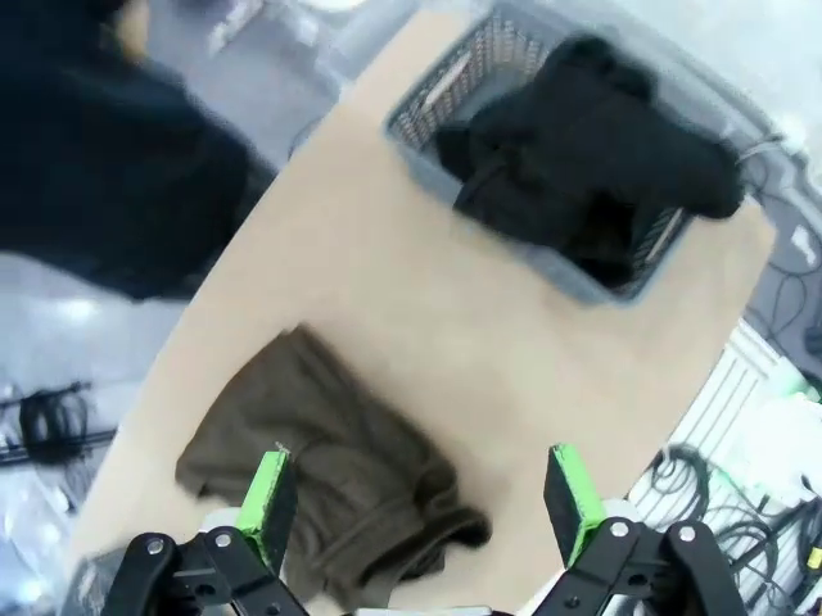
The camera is 54 centimetres above the work surface.
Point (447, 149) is 3 centimetres above the work surface.
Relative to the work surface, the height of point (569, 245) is 13 centimetres.
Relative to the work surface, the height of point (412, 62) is 0 centimetres.
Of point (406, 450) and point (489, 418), point (406, 450) is higher.
